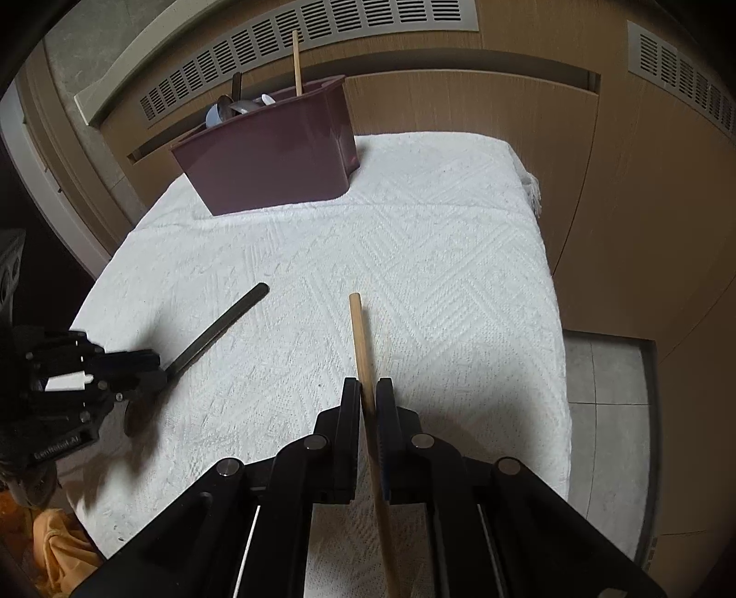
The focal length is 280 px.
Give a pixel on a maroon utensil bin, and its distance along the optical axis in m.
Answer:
[271,152], 0.213 m

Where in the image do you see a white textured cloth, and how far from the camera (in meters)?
[414, 230], 0.202 meters

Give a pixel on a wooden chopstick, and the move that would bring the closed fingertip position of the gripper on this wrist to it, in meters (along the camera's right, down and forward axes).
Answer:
(359,336), offset (-0.005, -0.024, 0.023)

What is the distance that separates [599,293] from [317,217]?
547 mm

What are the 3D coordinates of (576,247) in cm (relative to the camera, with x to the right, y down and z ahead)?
(35.0, -10.8, 36.9)

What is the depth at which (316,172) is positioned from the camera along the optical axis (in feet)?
0.74

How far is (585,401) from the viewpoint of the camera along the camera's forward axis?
543mm

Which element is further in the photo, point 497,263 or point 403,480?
point 497,263

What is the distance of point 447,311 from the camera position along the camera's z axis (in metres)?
0.16

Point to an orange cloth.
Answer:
[60, 542]

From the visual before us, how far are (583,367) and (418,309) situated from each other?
71.8 centimetres

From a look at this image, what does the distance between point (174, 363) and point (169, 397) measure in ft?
0.09

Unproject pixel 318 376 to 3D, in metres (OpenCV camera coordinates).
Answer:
(-0.027, 0.035, 0.151)

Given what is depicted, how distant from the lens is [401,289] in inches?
6.86

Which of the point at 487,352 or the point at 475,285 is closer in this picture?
the point at 487,352

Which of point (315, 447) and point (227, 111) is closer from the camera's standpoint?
point (315, 447)

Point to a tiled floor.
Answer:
(607, 391)

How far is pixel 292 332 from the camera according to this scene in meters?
0.17

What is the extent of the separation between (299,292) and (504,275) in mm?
136

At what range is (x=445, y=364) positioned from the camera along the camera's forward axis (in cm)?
14.1

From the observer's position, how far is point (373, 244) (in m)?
0.20

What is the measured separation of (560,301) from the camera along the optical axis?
0.49 m
